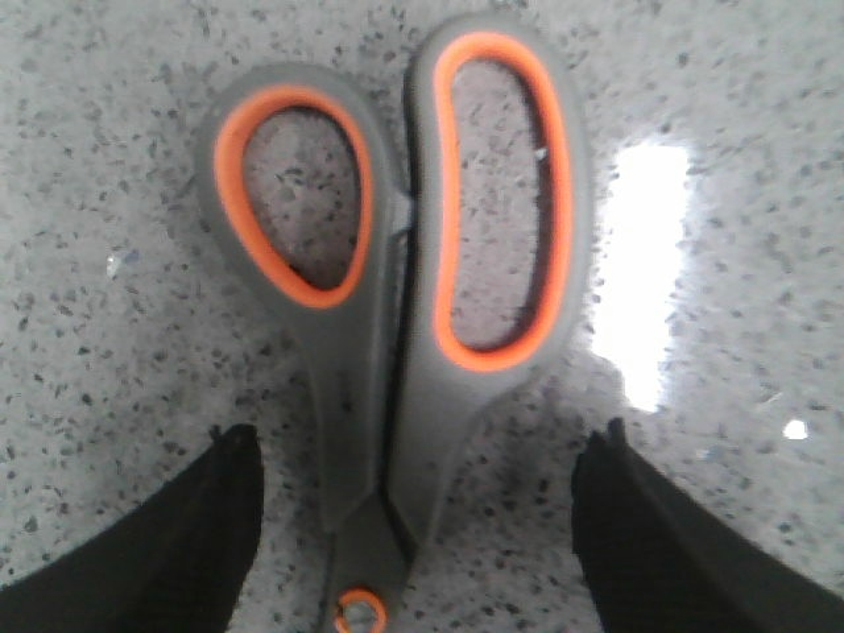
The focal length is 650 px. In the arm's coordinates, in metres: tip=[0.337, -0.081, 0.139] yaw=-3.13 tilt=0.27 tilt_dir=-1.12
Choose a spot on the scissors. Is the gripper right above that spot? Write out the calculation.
Scissors: pixel (397, 418)
Spot straight below the gripper: (426, 450)
Offset right in the image ≈ -0.006 m
Offset up in the image ≈ 0.006 m
Image right, in the arm's axes = (cos(yaw), sin(yaw)) = (cos(-3.13), sin(-3.13)) = (-1.000, -0.012)
Image up, in the arm's axes = (-sin(yaw), cos(yaw)) = (0.012, -1.000)
Move = offset right × image right + offset up × image up = -0.006 × (-1.000, -0.012) + 0.006 × (0.012, -1.000) = (0.006, -0.006) m
New position = tip + move = (0.337, -0.081) + (0.006, -0.006) = (0.343, -0.087) m
Length of the move = √(0.006² + (-0.006)²) = 0.008 m
Lined up (within 0.02 m)? 0.008 < 0.02, so yes
